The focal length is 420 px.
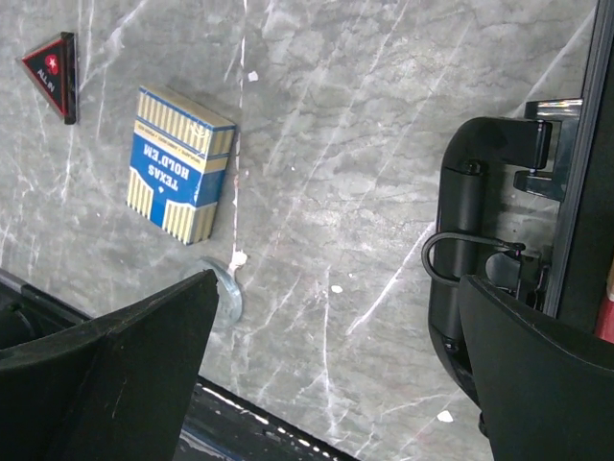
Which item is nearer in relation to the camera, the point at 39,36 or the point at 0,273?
the point at 39,36

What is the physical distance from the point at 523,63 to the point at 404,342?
170 mm

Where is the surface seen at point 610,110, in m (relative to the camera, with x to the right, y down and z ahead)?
(0.100, -0.040, 0.127)

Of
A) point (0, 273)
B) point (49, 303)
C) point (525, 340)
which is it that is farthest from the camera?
point (0, 273)

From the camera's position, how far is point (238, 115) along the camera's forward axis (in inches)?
10.75

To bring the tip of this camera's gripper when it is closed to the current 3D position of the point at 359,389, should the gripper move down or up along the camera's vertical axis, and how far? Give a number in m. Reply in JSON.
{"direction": "down", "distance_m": 0.093}

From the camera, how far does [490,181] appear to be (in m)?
0.199

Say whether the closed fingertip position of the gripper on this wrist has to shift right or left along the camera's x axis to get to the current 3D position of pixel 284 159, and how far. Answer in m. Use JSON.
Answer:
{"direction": "left", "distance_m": 0.024}

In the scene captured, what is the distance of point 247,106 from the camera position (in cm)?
26.6

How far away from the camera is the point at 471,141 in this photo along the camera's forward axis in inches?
7.03

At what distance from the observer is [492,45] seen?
0.606 ft

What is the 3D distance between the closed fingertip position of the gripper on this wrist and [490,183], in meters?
0.104

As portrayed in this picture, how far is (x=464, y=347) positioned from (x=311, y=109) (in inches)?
6.20

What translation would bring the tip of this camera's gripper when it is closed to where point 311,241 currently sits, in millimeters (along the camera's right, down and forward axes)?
(-7, -11, 123)

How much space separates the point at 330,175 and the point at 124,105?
0.178 metres

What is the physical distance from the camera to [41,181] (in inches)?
16.20

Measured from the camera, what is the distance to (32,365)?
7.1cm

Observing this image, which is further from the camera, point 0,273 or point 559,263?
point 0,273

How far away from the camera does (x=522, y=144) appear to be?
15.3 centimetres

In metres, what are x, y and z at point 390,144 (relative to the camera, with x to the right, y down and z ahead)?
(0.046, -0.047, 0.225)

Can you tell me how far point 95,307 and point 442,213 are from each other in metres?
0.368

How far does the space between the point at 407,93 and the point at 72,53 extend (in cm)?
26.7

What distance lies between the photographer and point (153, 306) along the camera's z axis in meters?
0.110

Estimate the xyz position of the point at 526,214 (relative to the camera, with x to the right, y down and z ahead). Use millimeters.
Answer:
(109, -8, 197)

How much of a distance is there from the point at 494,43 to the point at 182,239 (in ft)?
0.753

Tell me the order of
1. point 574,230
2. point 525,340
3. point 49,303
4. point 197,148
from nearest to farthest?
point 525,340 → point 574,230 → point 197,148 → point 49,303

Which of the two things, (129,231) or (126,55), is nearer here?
(126,55)
